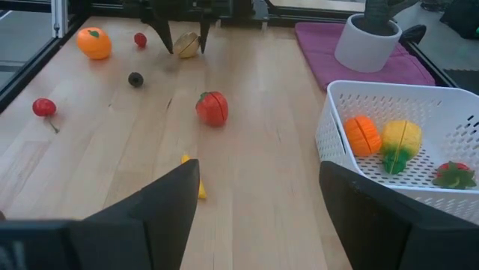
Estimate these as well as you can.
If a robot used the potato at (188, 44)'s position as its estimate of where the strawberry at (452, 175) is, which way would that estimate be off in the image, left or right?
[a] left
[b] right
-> a
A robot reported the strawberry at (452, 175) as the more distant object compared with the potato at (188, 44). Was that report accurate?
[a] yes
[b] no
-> b
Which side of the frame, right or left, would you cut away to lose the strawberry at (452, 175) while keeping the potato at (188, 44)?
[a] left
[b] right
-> b
